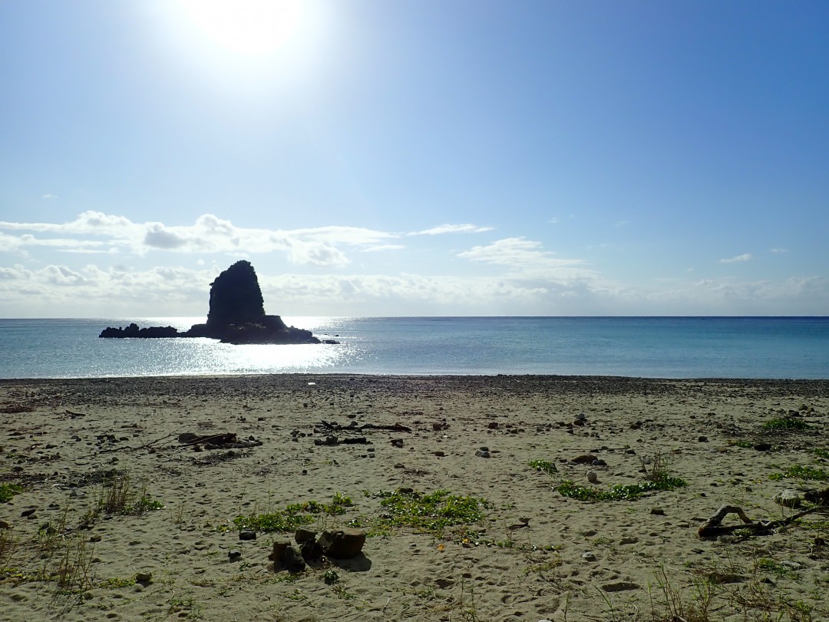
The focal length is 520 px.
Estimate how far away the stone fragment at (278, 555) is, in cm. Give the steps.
Endpoints: (282, 540), (275, 564)
Real size ≈ 32.1 cm
Apparent size = sqrt((282 - 275)^2 + (564 - 540)^2) = 25 px
Depth = focal length * real size / apparent size = 520 * 32.1 / 25 = 667.7 cm
